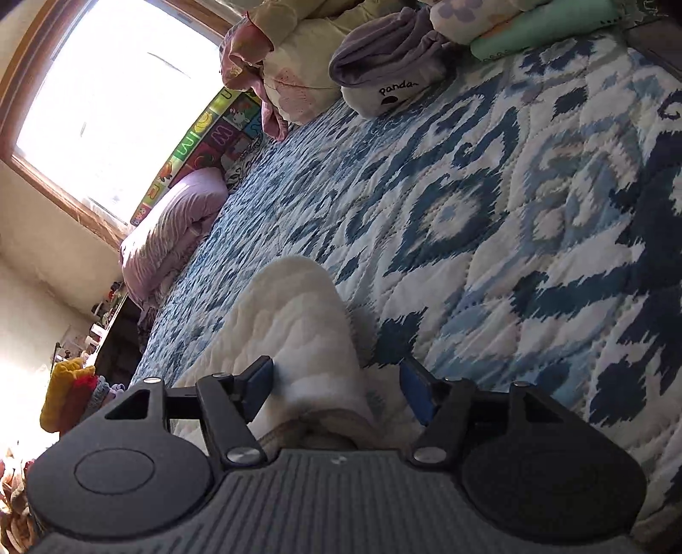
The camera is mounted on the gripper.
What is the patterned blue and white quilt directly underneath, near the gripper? The white cloth
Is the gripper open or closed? It is open
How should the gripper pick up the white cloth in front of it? Pinch a raised fold of the cloth gently and lift it slowly so it doesn't snag the bedding.
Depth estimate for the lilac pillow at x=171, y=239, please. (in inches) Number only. 47.4
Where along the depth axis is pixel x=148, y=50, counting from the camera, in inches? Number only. 48.3
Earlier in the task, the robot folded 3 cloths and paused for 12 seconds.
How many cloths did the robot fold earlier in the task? The robot folded 3 cloths earlier.
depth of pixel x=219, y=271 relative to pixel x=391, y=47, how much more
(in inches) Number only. 10.3
